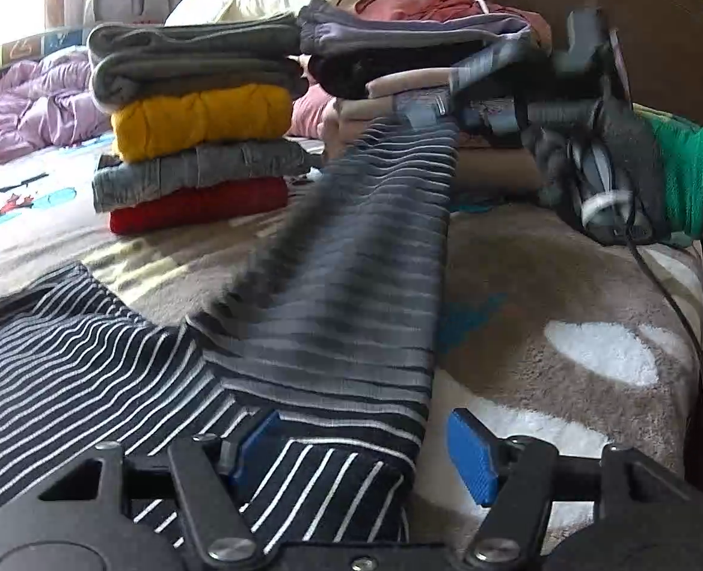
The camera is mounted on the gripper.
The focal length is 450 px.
Say whether the beige blanket at (544, 300) sits closer to the lens than the purple quilt at (33, 101) does. Reply YES or NO. -> YES.
Which of the surface at (564, 244) and the surface at (62, 97) is at the greater distance from the camera? -> surface at (62, 97)
is the camera less than 70 centimeters away from the surface at (475, 173)
Reply YES or NO. -> YES.
What's the depth to the surface at (477, 253) in centimetres? Leave out the unit. -> 37.3
The surface at (239, 88) — depth in centimetres? Leave out the unit. -> 41.9
What's the distance from my viewpoint to the surface at (433, 73) in centimetres? Leave out the unit. -> 42.6
